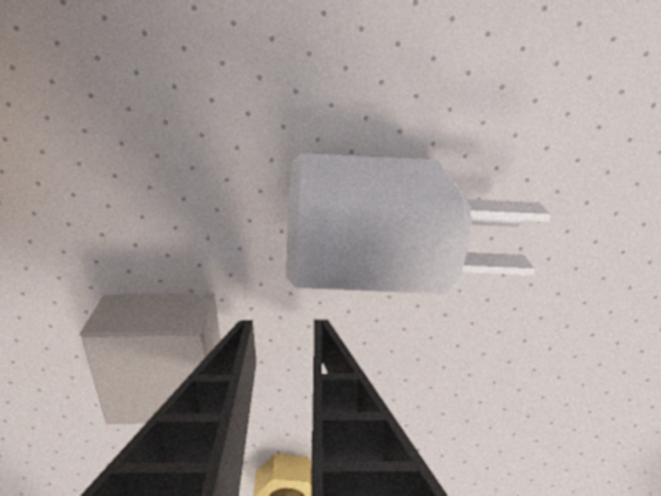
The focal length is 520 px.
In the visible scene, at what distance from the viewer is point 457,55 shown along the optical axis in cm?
11.5

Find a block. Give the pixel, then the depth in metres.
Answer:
(146, 349), 0.127 metres

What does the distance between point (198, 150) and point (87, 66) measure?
0.030 m

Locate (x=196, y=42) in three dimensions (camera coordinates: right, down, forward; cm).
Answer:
(-2.9, -4.4, 11.1)

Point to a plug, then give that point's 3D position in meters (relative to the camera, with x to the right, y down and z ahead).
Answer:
(390, 226), at (0.011, -0.004, 0.099)

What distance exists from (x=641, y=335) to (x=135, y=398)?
142mm

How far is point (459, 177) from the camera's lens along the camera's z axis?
0.128m

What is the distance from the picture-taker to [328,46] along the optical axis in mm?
113

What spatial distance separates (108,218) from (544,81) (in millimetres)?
108

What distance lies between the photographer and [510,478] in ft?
0.596

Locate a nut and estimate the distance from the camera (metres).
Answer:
[284,476], 0.165 metres

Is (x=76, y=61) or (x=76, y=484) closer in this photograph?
(x=76, y=61)

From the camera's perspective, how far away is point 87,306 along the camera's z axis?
0.142 meters

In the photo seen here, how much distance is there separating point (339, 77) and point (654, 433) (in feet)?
0.501

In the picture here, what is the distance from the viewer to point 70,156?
0.401 feet

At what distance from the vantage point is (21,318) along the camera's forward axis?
0.144 meters

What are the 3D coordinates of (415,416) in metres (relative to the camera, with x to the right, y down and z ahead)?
(0.027, 0.053, 0.166)

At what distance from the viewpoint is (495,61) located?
0.116 metres

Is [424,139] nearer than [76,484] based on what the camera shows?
Yes

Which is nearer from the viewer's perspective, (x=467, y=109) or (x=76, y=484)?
(x=467, y=109)
